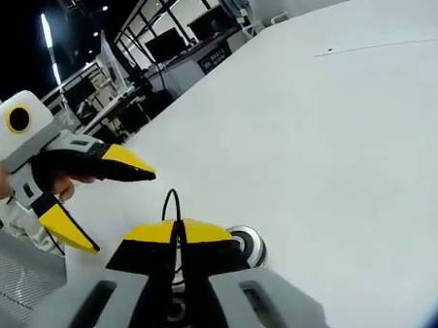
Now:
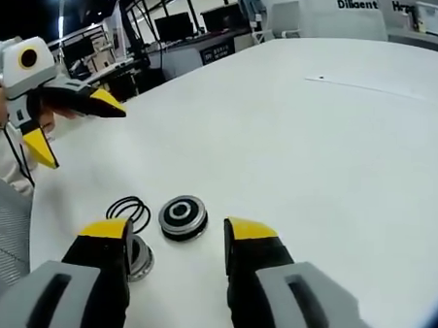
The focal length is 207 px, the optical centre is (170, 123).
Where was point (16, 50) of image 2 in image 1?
[1, 113]
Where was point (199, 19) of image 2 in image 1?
[187, 31]
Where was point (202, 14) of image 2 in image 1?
[189, 25]
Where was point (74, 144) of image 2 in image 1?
[96, 189]
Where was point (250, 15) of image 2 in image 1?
[234, 12]
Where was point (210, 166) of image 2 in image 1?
[248, 182]
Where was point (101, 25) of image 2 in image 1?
[95, 63]
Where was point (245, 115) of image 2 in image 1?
[267, 115]
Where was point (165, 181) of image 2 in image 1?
[203, 212]
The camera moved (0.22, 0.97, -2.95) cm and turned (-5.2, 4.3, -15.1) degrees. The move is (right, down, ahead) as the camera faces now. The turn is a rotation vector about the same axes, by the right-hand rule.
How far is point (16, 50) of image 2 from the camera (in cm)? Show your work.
Match in image 1: (1, 113)
Lens distortion: too large to triangulate
Depth ≈ 18.6 cm
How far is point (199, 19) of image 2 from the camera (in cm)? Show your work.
Match in image 1: (187, 31)
Lens distortion: too large to triangulate
Depth ≈ 382.0 cm
